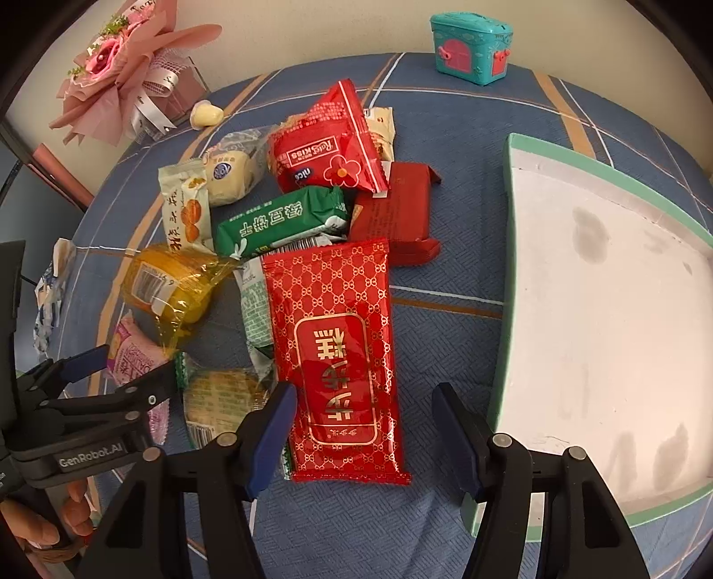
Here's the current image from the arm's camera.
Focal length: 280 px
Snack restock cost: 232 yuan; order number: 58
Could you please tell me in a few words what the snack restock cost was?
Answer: 232 yuan
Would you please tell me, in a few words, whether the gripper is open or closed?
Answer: The gripper is open.
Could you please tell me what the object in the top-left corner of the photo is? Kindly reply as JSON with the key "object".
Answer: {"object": "bouquet of flowers wrapped in pink paper"}
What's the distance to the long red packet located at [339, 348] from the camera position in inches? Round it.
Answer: 5 in
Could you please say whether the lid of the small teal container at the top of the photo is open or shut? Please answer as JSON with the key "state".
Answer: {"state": "shut"}
